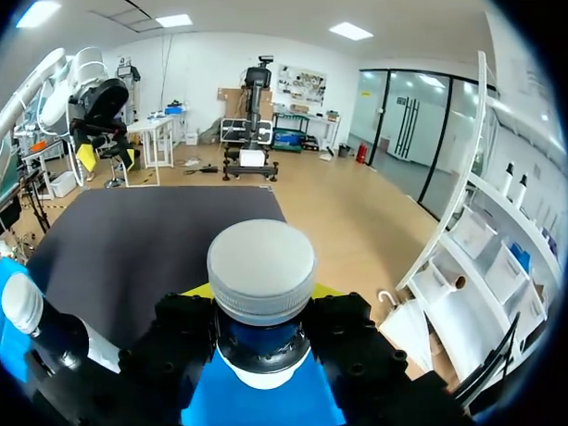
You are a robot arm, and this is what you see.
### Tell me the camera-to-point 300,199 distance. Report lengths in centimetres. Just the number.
224

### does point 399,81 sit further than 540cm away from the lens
no

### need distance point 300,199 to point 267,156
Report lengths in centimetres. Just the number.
108

